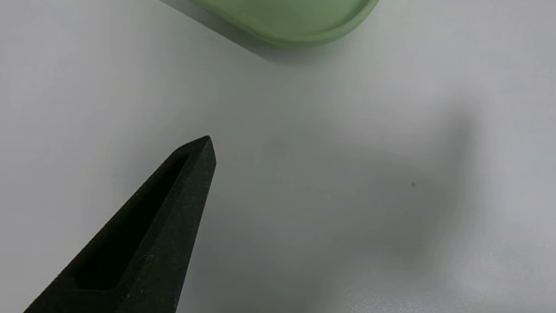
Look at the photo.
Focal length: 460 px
Prompt: Quick one: depth of the point at (292, 58) (m)?
Response: 0.184

Prompt: Depth estimate for the point at (55, 236), please. (in m)
Response: 0.177

Prompt: Find the real distance, not the image one, between the point at (370, 204) and the point at (402, 212). (in m)
Response: 0.013

